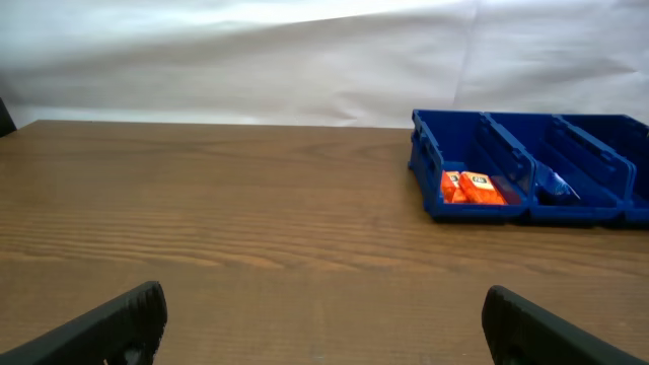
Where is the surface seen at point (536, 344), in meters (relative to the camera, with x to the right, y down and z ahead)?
(0.046, 0.034, 0.068)

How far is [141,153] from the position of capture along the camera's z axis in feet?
1.672

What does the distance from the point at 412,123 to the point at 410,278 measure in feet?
1.168

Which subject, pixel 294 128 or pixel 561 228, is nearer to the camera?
pixel 561 228

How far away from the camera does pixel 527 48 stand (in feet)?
1.703

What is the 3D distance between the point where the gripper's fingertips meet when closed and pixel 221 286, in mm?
228

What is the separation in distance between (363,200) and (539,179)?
21.9cm

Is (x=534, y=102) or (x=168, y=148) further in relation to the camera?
(x=534, y=102)

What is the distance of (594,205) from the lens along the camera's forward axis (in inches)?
14.57

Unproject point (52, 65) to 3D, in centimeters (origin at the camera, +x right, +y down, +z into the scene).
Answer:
(-46.4, -20.7, 56.9)

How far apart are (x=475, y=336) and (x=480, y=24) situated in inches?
18.00

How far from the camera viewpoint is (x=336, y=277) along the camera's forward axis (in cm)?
31.0

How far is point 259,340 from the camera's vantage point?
255mm

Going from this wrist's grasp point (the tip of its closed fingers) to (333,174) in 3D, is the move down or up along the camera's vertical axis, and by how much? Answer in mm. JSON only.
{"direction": "up", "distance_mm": 48}

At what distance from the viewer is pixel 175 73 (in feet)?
1.865

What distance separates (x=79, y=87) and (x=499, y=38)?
72.1 cm

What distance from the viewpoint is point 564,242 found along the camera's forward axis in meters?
0.355

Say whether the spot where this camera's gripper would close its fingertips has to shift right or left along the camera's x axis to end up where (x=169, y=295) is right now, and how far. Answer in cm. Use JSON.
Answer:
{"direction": "left", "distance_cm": 13.1}

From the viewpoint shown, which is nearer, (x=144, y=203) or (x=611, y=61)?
(x=144, y=203)

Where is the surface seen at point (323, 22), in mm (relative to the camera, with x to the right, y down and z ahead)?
(10, -253, 516)

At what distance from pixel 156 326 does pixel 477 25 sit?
57.9 centimetres

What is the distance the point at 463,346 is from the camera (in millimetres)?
254

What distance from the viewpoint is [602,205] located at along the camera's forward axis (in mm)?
361

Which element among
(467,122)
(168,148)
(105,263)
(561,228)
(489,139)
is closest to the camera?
(105,263)

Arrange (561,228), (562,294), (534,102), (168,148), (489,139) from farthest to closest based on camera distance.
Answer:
(534,102)
(168,148)
(489,139)
(561,228)
(562,294)

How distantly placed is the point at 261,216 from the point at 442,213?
0.206 meters

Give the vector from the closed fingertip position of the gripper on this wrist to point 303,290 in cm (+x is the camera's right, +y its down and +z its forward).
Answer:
(-1.3, 6.1, 20.1)
